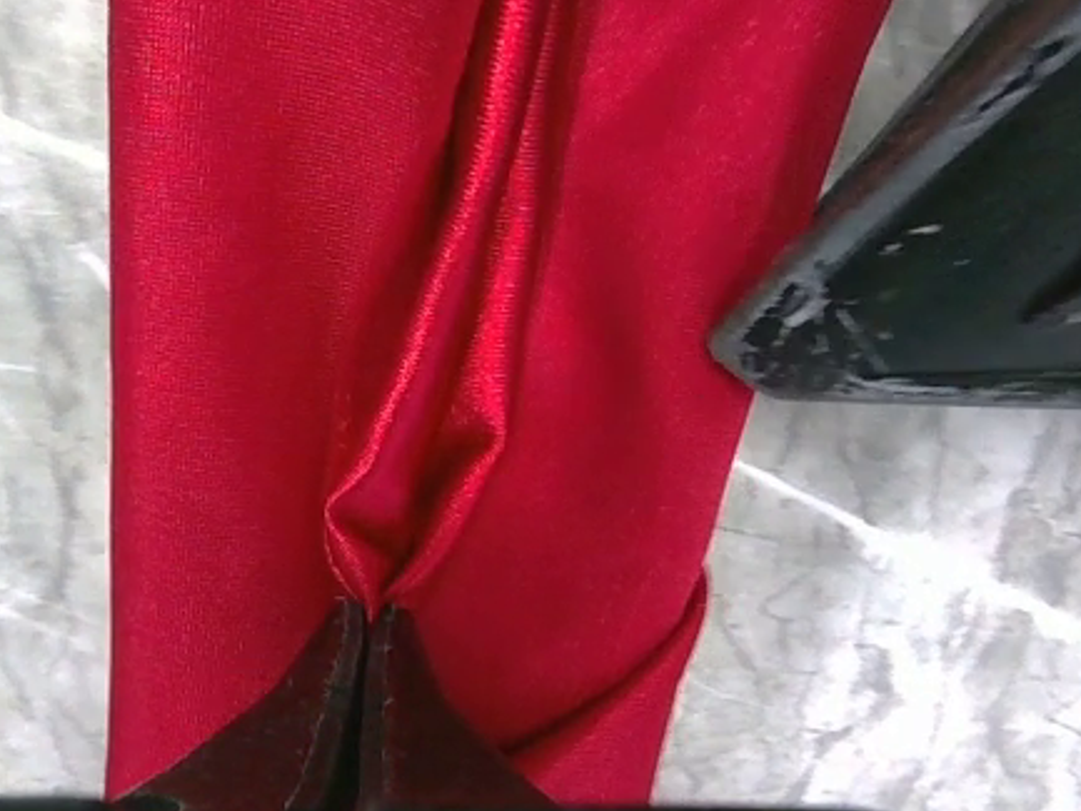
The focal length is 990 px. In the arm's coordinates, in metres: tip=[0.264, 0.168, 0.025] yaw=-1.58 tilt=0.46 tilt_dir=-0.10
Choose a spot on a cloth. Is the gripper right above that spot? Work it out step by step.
Cloth: at (453, 175)
Where the gripper would land: (368, 601)
Offset right in the picture ≈ 0.012 m
Offset up in the picture ≈ 0.064 m
Picture right, in the arm's axes = (cos(yaw), sin(yaw)) = (cos(-1.58), sin(-1.58)) = (-0.009, -1.000)
Picture up, in the arm's axes = (-sin(yaw), cos(yaw)) = (1.000, -0.009)
Move = offset right × picture right + offset up × picture up = 0.012 × (-0.009, -1.000) + 0.064 × (1.000, -0.009) = (0.064, -0.013) m
Goal = tip + move = (0.264, 0.168) + (0.064, -0.013) = (0.328, 0.155) m
Length of the move = √(0.064² + (-0.013)²) = 0.065 m
Lined up (within 0.02 m)? 0.065 ≥ 0.02, so no
